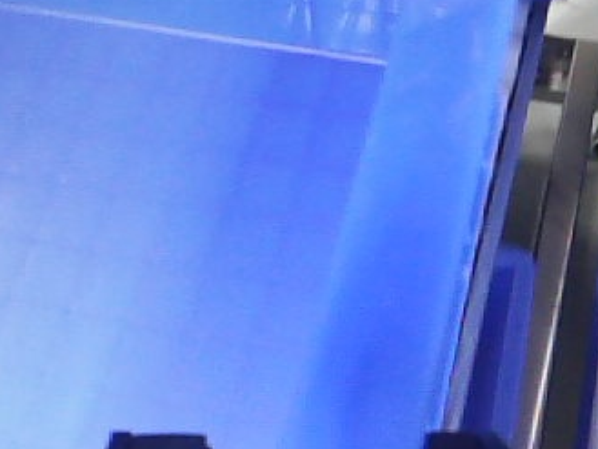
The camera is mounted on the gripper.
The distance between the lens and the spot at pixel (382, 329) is 14.2 cm.
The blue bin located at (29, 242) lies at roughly 31.0 cm from the camera.
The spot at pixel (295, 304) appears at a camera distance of 29.2 cm.
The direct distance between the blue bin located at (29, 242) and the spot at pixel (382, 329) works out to 19.9 cm.
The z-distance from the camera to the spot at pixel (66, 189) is 31.8 cm.
